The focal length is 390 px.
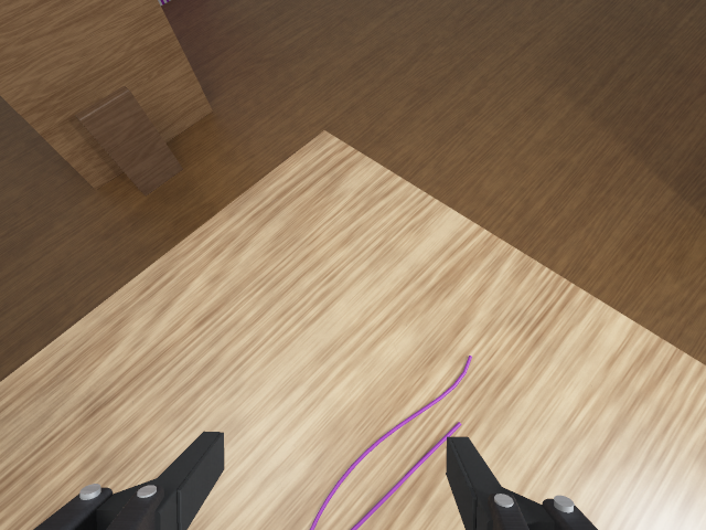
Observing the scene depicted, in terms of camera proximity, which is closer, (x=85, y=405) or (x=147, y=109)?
(x=85, y=405)

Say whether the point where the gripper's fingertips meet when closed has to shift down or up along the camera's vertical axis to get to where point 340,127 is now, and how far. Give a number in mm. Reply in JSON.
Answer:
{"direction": "up", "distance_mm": 761}

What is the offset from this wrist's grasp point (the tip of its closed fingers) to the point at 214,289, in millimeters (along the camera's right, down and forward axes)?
(-177, -34, 381)

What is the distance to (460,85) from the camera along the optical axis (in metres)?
2.046

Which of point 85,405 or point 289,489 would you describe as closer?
point 289,489

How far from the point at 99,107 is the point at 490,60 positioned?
189.0cm

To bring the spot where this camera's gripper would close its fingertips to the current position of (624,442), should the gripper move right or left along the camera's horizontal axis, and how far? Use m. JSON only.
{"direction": "right", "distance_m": 0.271}

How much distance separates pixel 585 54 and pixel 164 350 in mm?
2452

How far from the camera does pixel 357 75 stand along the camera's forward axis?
7.166ft

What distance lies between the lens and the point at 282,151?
1946mm

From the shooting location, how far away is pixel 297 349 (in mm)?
468

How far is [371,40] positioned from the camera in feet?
7.677

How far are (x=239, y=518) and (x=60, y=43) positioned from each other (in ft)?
6.209

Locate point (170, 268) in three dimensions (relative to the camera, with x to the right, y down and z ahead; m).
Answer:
(-0.254, 0.005, 0.548)

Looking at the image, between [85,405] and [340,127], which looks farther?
[340,127]

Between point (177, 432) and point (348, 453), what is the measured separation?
0.630 feet

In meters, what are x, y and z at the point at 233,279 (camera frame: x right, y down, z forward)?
(-0.160, 0.020, 0.527)

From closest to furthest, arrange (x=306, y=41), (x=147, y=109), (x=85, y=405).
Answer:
(x=85, y=405)
(x=147, y=109)
(x=306, y=41)

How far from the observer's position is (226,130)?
2.074 metres

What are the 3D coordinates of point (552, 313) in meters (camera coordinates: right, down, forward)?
(0.230, 0.055, 0.455)

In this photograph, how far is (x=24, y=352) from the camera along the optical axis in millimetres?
1542

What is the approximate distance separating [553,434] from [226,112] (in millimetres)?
2213

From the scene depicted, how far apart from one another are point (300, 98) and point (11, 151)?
163.8cm

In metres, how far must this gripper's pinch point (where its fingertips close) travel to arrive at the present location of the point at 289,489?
0.304

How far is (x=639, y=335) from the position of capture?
432mm

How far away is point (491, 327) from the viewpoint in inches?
17.90

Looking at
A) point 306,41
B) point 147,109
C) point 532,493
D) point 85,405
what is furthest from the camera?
point 306,41
